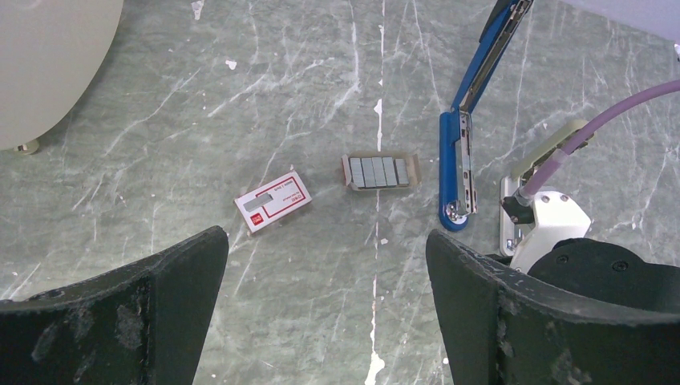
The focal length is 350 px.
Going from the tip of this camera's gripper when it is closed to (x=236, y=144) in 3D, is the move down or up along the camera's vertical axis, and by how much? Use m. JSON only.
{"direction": "up", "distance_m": 0.070}

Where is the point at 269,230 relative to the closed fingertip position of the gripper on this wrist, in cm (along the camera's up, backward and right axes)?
(-1.9, -20.2, -6.5)

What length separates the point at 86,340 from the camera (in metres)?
0.066

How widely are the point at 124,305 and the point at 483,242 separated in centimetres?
41.0

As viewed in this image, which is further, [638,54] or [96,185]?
[638,54]

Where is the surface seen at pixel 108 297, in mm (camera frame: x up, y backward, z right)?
(-22, -75, -50)

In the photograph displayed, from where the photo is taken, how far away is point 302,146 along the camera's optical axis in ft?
1.265

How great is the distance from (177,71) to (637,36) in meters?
0.785

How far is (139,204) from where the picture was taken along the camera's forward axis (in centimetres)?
32.3

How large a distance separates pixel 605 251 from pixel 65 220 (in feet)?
1.318

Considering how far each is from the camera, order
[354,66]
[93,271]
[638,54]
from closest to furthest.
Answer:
[93,271], [354,66], [638,54]

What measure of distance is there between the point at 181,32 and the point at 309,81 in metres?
0.150

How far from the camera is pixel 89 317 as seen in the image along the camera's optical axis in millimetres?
67

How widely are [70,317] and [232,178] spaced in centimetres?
30.0

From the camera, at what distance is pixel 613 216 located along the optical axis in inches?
19.50

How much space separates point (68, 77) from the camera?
1.030ft

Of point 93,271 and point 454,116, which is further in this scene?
point 454,116

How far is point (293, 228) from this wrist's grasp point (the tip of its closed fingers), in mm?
214

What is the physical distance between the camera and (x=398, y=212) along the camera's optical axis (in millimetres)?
397

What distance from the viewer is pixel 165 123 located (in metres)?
0.350

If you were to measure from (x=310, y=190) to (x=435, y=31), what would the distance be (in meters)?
0.304

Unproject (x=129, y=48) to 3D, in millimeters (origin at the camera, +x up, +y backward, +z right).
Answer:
(153, -359, -220)

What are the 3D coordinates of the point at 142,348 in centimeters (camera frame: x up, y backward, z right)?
(-3.8, -8.6, -4.9)

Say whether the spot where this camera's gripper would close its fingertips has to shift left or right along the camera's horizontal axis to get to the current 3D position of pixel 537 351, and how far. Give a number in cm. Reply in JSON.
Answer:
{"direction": "right", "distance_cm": 4.4}

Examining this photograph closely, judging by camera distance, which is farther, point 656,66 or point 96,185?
point 656,66

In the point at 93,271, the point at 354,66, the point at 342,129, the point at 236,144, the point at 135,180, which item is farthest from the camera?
the point at 354,66

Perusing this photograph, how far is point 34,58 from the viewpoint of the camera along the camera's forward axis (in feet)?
0.995
